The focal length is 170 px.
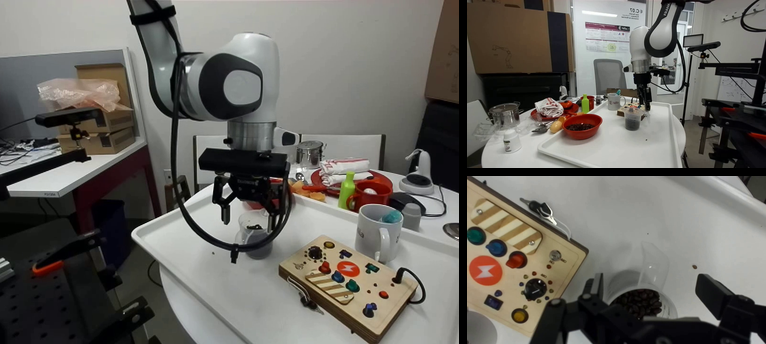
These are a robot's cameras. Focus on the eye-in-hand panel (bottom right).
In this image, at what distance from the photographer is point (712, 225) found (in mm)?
251

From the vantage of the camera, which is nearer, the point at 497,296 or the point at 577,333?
the point at 497,296

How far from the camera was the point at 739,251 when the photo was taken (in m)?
0.26

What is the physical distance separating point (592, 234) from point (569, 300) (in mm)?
112

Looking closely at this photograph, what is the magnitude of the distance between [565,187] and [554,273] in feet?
0.38

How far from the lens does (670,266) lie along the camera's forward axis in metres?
0.26

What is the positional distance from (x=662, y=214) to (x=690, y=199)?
0.04 metres

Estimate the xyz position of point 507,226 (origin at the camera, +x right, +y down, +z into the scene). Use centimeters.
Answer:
(-13.3, -4.1, 20.9)

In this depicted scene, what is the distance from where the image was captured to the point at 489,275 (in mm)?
226

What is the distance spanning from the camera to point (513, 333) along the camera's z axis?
28.2 centimetres

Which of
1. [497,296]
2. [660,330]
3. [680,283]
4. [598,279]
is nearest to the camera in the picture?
[660,330]

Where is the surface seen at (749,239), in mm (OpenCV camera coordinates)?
(200, -30, 257)

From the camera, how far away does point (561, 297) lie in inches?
10.67

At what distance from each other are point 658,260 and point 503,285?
0.724ft

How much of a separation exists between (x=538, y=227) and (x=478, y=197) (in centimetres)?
7.6

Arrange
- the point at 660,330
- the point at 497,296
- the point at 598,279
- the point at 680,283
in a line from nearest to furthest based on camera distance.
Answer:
the point at 660,330 < the point at 598,279 < the point at 497,296 < the point at 680,283

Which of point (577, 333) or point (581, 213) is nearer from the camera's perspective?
point (581, 213)

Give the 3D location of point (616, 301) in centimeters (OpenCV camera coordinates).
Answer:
(0.0, 5.5, 22.7)

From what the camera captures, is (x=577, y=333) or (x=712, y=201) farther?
(x=577, y=333)

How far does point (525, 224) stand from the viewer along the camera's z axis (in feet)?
0.69

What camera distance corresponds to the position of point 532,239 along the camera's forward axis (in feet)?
0.70

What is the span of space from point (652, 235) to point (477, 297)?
0.846 feet
